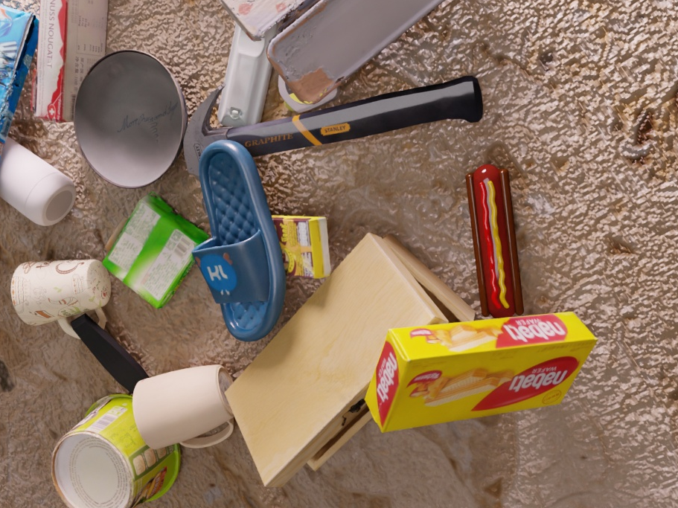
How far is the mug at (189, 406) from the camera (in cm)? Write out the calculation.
Opposite edges: (132, 408), (231, 408)
Physical size ≈ 11.7 cm
Size in the image = 231 − 132 = 99 px
Focal length ≈ 680 px
Depth = focal length × physical size / size in the image = 680 × 11.7 / 99 = 80.4 cm
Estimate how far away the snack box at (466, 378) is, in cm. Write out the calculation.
Opposite edges: (369, 383), (589, 355)
Physical size ≈ 20.2 cm
Size in the image = √((589 − 369)² + (383 − 355)²) = 222 px
Depth = focal length × physical size / size in the image = 680 × 20.2 / 222 = 61.9 cm
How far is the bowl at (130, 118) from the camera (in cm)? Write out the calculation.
Opposite edges: (130, 49), (130, 188)
Physical size ≈ 15.9 cm
Size in the image = 188 − 49 = 139 px
Depth = focal length × physical size / size in the image = 680 × 15.9 / 139 = 77.8 cm
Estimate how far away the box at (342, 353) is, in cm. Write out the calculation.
Opposite edges: (249, 451), (434, 273)
Physical size ≈ 26.7 cm
Size in the image = √((434 − 249)² + (451 − 273)²) = 257 px
Depth = focal length × physical size / size in the image = 680 × 26.7 / 257 = 70.6 cm
